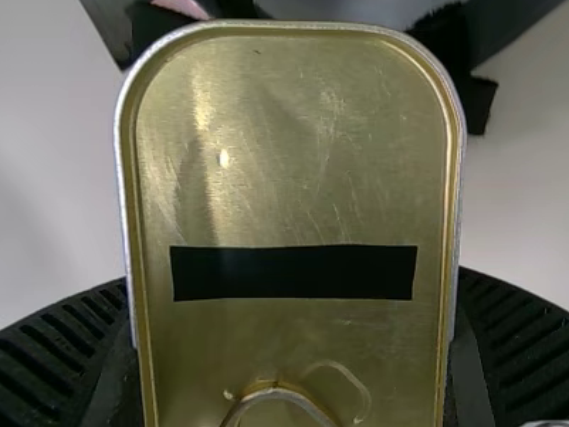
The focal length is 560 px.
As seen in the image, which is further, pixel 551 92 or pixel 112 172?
pixel 112 172

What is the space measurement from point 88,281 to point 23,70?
11.7 centimetres

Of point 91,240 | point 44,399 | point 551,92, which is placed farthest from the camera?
point 91,240

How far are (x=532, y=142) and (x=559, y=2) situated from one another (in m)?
0.086

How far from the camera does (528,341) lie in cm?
8.6

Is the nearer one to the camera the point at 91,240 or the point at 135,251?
the point at 135,251

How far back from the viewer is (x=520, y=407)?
7.3 centimetres

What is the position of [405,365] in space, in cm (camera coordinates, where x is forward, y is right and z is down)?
(9.1, 2.0, 2.6)

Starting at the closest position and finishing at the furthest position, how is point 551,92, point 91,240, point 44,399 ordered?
point 44,399, point 551,92, point 91,240

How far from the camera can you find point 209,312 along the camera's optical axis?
9.3cm

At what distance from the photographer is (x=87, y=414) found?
79 millimetres

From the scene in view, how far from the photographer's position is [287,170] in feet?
0.292

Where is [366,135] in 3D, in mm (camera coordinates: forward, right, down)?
(87, 13, -12)

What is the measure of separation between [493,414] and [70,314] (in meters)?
0.072

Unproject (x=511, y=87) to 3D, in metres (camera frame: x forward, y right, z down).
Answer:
(0.265, 0.110, -0.062)

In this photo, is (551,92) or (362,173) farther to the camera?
(551,92)

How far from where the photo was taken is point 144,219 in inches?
3.60

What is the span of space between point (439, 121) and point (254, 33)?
31mm

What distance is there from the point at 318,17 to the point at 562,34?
0.390 ft

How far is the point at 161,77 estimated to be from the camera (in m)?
0.088

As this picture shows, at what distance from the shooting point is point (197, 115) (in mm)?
89

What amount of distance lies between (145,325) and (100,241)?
0.215 metres

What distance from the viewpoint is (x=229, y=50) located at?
0.286 ft
